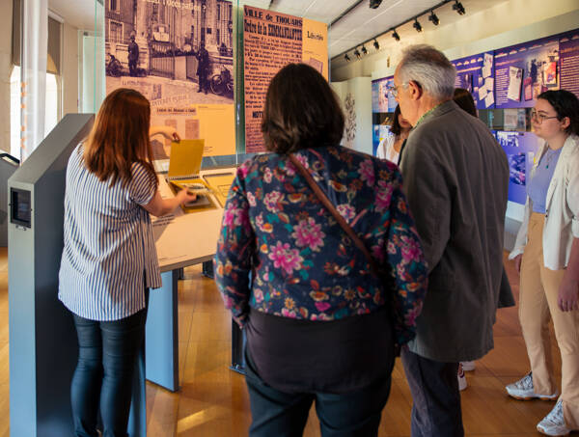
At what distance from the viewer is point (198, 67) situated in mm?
2912

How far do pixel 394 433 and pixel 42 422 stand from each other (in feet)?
5.27

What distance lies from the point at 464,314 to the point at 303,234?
0.70 metres

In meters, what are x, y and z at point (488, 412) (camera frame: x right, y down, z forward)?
(1.06, 1.03, 2.87)

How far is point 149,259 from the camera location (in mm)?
2098

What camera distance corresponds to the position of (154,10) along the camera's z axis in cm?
263

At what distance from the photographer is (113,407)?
6.95 ft

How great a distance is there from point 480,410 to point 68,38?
10136mm

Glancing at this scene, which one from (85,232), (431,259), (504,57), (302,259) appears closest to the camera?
(302,259)

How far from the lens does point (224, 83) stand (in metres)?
3.09

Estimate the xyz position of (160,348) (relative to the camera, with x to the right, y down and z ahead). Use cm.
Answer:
(-75, 76, 314)

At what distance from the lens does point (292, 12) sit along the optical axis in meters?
9.55

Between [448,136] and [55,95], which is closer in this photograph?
[448,136]

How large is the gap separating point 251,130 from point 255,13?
2.30ft

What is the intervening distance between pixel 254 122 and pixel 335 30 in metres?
8.35

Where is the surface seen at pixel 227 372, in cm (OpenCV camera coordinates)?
(-39, 97, 339)

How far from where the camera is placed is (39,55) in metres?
4.67

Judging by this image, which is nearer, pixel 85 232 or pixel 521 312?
pixel 85 232

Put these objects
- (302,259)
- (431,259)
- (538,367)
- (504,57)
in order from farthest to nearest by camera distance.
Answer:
(504,57) → (538,367) → (431,259) → (302,259)

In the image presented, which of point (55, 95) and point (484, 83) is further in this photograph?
point (55, 95)

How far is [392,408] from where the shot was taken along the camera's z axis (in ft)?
9.62

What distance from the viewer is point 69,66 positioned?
410 inches

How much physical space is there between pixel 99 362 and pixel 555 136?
7.75 ft
